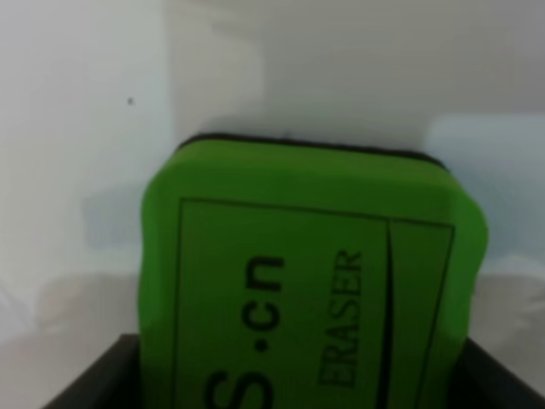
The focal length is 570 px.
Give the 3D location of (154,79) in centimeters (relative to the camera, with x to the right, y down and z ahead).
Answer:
(-2.3, -2.4, 11.2)

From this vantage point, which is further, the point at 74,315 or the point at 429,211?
the point at 74,315

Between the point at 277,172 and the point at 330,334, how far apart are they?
30 millimetres

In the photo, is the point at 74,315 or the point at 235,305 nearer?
the point at 235,305

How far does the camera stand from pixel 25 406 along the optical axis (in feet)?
0.482

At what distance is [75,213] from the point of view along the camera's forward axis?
0.124 metres

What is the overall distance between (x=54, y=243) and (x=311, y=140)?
0.061m

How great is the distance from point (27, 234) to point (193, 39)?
0.186 feet

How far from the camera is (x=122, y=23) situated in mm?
108

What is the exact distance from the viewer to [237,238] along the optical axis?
0.096 m

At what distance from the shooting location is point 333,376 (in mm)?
102

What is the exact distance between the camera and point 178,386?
0.339ft

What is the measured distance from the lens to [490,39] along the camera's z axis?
107 millimetres

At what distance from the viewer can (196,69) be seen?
111mm

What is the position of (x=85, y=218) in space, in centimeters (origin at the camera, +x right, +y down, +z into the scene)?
(-4.0, 0.3, 12.5)

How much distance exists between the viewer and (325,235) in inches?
3.75

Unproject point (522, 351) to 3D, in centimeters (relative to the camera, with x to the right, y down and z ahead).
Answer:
(5.8, 3.4, 13.5)

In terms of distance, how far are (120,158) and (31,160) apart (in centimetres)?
1.8

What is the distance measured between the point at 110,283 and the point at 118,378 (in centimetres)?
3.8

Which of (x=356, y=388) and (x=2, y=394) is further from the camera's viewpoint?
(x=2, y=394)

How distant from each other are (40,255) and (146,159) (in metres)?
0.034
